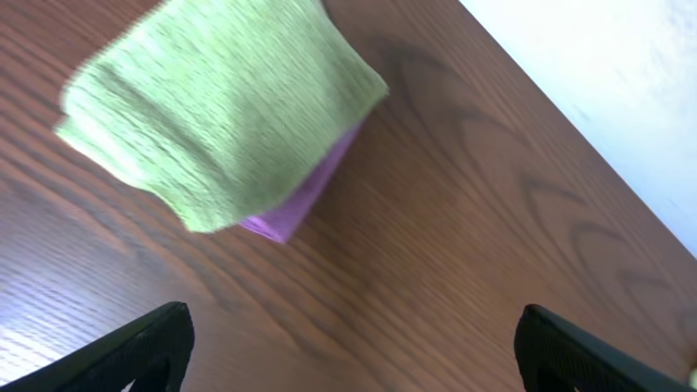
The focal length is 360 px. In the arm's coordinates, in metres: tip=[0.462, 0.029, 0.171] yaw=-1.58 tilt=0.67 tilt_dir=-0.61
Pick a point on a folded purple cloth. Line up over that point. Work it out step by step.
Folded purple cloth: pixel (299, 201)
Going straight down, the gripper lands at: (247, 259)
Gap right in the picture ≈ 0.032 m
Gap up in the picture ≈ 0.043 m
Picture right, in the arm's axes = (cos(yaw), sin(yaw)) = (cos(-1.58), sin(-1.58)) = (-0.009, -1.000)
Picture up, in the arm's axes = (-sin(yaw), cos(yaw)) = (1.000, -0.009)
Move = gap right × picture right + gap up × picture up = 0.032 × (-0.009, -1.000) + 0.043 × (1.000, -0.009) = (0.043, -0.032) m
Goal = tip + move = (0.462, 0.029) + (0.043, -0.032) = (0.505, -0.003) m
Distance to move = √(0.043² + (-0.032)²) = 0.054 m
Lined up before the move (within 0.02 m)? 0.054 ≥ 0.02, so no
